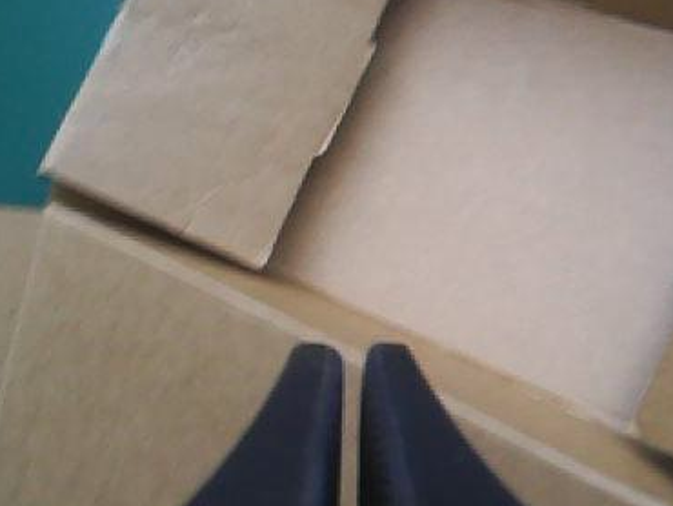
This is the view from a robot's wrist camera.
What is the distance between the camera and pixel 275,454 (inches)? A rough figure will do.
4

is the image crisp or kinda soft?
It's fairly soft and a bit blurry, with little fine detail.

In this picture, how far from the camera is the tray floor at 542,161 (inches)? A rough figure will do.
13

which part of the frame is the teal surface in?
It's in the top left corner, next to the cardboard.

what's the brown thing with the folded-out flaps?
It's an open cardboard box.

